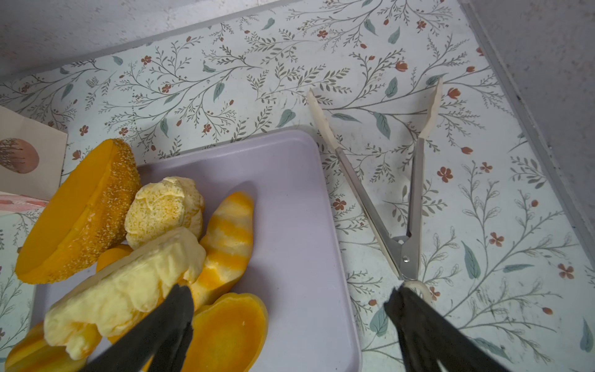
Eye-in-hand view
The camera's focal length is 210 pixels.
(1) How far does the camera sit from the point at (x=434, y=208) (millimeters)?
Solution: 238 mm
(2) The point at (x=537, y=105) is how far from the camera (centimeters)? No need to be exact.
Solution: 29 cm
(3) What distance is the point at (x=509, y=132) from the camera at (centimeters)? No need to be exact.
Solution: 25 cm
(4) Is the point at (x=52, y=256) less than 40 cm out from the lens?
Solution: yep
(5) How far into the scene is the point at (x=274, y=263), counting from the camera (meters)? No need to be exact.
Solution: 0.24 m
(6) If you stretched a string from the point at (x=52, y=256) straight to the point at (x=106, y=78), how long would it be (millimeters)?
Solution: 289 mm
